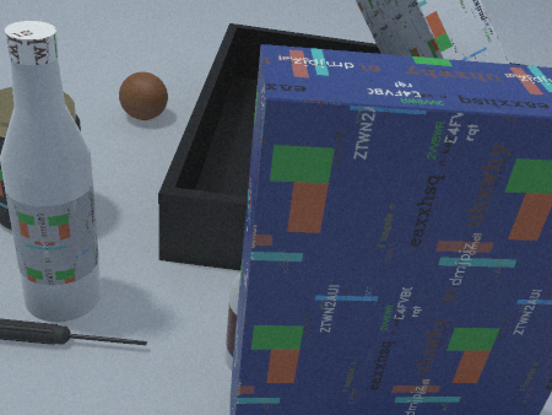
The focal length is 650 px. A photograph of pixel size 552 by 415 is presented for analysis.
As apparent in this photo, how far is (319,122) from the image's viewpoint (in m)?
0.285

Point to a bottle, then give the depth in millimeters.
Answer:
[48,183], 453 millimeters

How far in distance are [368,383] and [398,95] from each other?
18.9 cm

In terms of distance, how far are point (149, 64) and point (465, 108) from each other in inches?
27.63

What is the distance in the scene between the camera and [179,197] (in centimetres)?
55.6

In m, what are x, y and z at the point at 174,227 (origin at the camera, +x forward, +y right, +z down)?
(0.576, -0.088, 0.018)

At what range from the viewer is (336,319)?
0.361m

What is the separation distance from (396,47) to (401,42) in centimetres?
3.5

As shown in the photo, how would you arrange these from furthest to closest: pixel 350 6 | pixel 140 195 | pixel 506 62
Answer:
1. pixel 350 6
2. pixel 140 195
3. pixel 506 62

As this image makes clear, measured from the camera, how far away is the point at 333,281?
34.4 cm

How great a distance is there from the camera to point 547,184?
0.313 metres

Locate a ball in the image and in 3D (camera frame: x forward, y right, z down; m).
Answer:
(142, 96), at (0.758, -0.153, -0.128)

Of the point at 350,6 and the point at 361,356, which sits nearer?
the point at 361,356

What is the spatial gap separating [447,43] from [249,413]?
1.247 feet

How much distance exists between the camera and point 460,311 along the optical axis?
364 mm

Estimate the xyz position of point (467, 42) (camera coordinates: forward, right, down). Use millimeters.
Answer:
(597, 178, -154)

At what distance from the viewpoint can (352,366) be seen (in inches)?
15.20

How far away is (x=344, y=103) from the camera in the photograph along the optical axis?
0.281 m
